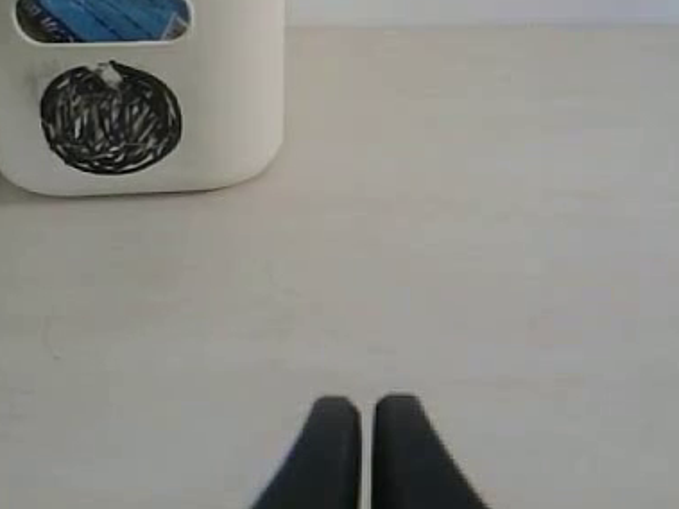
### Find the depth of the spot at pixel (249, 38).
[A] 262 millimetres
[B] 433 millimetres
B

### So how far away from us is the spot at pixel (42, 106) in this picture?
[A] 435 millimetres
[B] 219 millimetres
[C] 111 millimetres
A

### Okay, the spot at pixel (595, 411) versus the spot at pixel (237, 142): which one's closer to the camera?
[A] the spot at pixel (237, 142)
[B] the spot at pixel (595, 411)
B

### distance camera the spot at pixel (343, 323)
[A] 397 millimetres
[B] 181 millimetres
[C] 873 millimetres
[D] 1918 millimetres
A

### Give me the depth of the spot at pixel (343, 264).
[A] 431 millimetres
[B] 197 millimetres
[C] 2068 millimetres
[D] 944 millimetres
A

